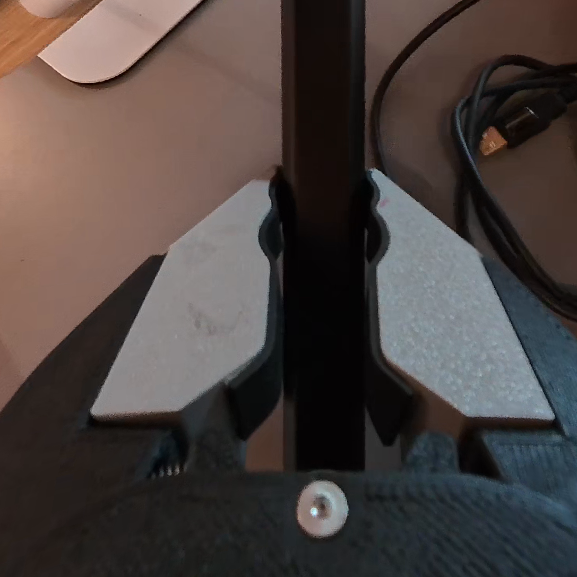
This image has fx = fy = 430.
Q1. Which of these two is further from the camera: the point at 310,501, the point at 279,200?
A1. The point at 279,200.

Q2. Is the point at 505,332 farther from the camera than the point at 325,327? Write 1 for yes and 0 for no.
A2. 0

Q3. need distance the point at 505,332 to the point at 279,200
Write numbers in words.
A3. Seventy millimetres.

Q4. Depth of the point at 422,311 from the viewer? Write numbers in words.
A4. Eighty-one millimetres.

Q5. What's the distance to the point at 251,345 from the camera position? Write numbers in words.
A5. Seventy-eight millimetres.

